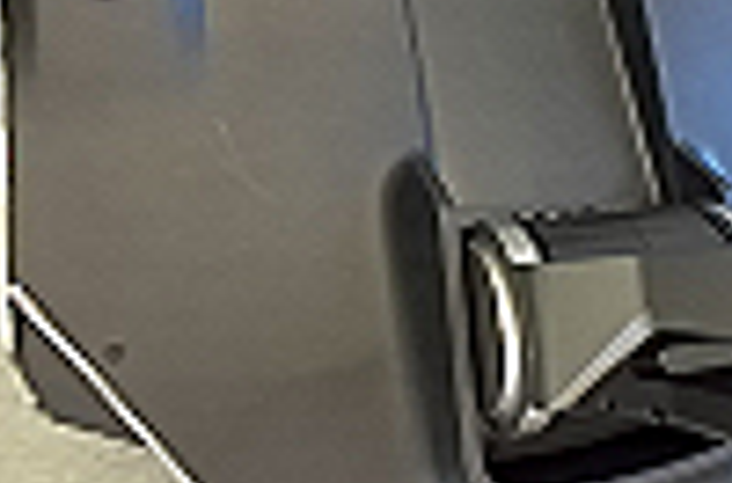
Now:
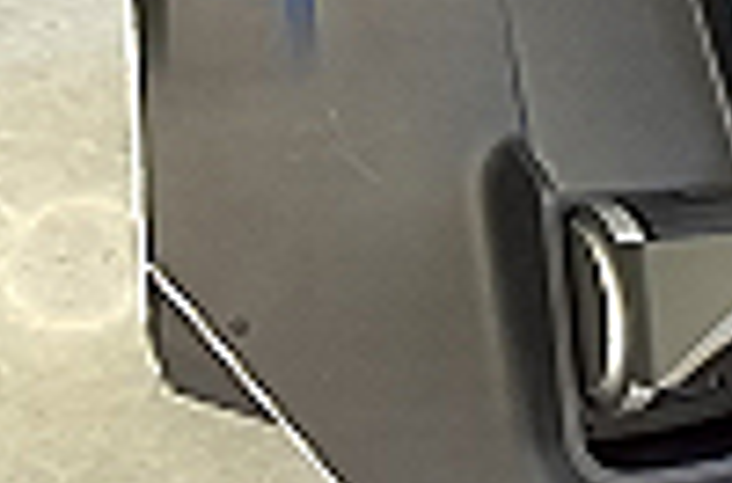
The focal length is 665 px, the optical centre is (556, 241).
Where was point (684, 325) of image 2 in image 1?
[574, 347]
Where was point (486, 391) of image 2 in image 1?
[383, 414]
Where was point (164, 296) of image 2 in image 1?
[32, 325]
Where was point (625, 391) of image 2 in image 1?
[523, 413]
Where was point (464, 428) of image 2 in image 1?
[359, 453]
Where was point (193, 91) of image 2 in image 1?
[67, 102]
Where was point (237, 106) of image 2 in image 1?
[116, 118]
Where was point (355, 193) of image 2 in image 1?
[245, 211]
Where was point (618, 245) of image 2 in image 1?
[513, 266]
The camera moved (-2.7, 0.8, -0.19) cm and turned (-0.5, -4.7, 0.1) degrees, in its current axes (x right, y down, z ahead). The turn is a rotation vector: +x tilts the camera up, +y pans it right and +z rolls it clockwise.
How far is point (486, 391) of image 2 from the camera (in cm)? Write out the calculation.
Match in image 1: (383, 414)
Lens distortion: small
Corrected for the turn = (383, 414) rotated by (0.5, 4.7, -0.1) degrees = (441, 405)
Disparity in x = 441 − 486 = -45 px
Pixels from centre = 441 − 556 = -115 px
Depth = (focal length × move right − pixels from centre × move ahead) / disparity = (665 × (-2.7) − (-115) × (-0.19)) / (-45) = (-1795.5 − 21.85) / (-45) = -1817.35 / (-45) = 40.4 cm
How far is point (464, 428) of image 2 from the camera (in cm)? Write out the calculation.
Match in image 1: (359, 453)
Lens distortion: small
Corrected for the turn = (359, 453) rotated by (0.5, 4.7, -0.1) degrees = (418, 443)
Disparity in x = 418 − 464 = -46 px
Pixels from centre = 418 − 556 = -138 px
Depth = (focal length × move right − pixels from centre × move ahead) / disparity = (665 × (-2.7) − (-138) × (-0.19)) / (-46) = (-1795.5 − 26.22) / (-46) = -1821.72 / (-46) = 39.6 cm
